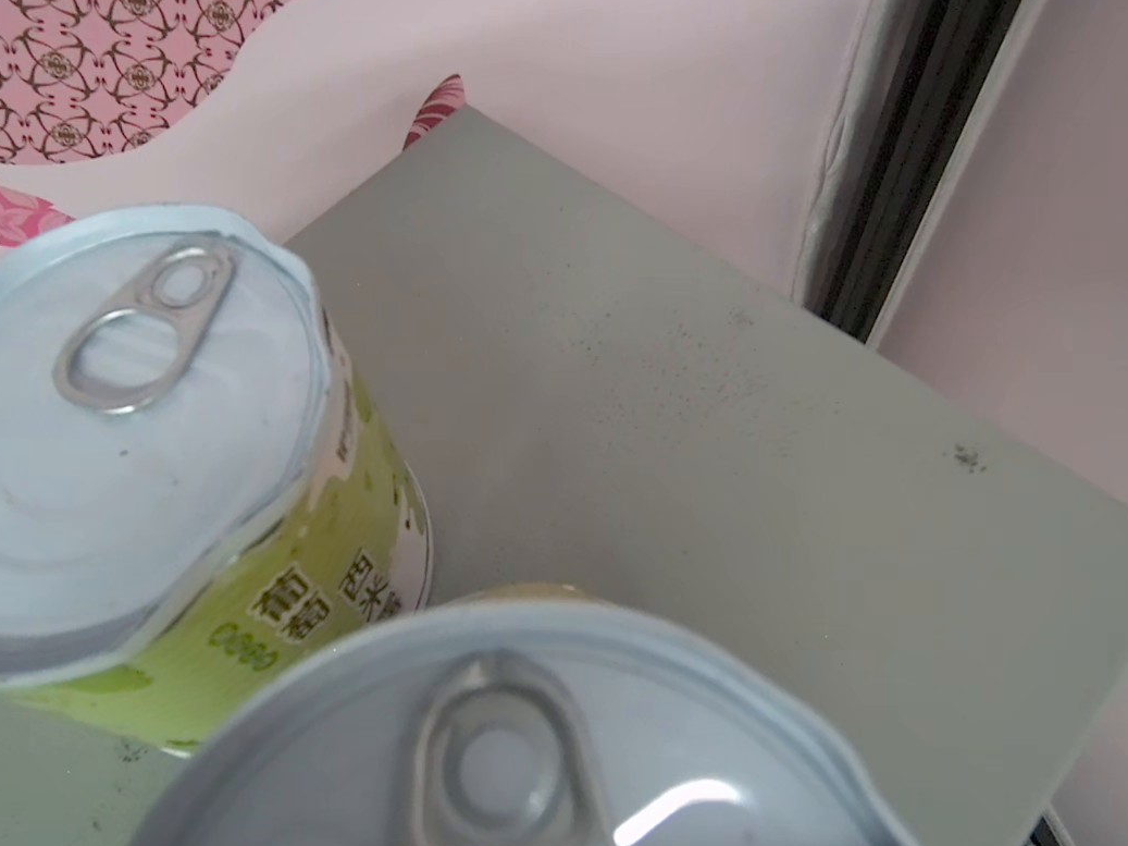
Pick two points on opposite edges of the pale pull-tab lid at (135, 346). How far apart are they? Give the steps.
Physical span ≈ 3.3 cm
Edge pixels: (77, 403), (238, 247)
Apparent span = √((238 - 77)² + (403 - 247)²) = 224 px
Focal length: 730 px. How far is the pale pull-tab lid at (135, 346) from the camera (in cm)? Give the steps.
Distance = focal length × physical span / apparent span = 730 × 3.3 / 224 = 10.8 cm
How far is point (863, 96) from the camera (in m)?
0.390
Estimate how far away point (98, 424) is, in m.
0.106
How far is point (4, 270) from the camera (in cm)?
12.1
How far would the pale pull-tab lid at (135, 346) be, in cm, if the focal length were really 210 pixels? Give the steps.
Distance = focal length × physical span / apparent span = 210 × 3.3 / 224 = 3.1 cm
